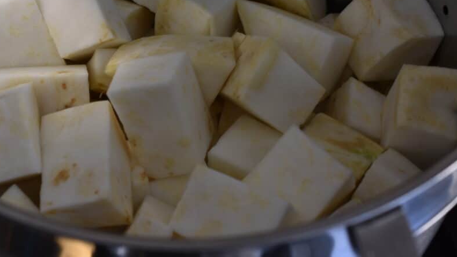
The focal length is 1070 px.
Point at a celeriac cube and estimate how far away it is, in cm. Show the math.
Position in the image: (198, 51)
Opposite edges: (120, 48), (235, 64)
Span in pixels = √((235 − 120)² + (64 − 48)²) = 116 px
Physical span ≈ 4.3 cm
Depth = focal length × physical span / span in pixels = 1070 × 4.3 / 116 = 39.7 cm
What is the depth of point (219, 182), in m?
0.346
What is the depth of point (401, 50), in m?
0.403
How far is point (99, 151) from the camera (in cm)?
36.2
